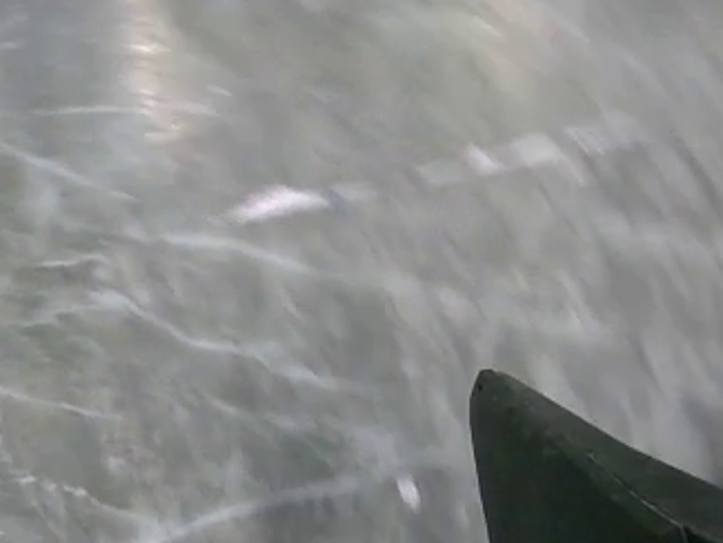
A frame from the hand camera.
Depth estimate for the surface at column 156, row 94, please. Report lengths in millimeters.
239
Camera-to-surface at column 704, row 506 range, in millimeters?
93
Estimate the distance between the camera and the surface at column 90, row 145. Report lengths in millimeters.
241
Find out if the surface at column 512, row 99 is farther than 100 mm from the camera
Answer yes or no.
yes
How far off is the surface at column 632, row 248 from the surface at column 468, row 381, in millimeters?
55
What's the distance from my viewpoint to the surface at column 30, row 288, in millimeters?
245
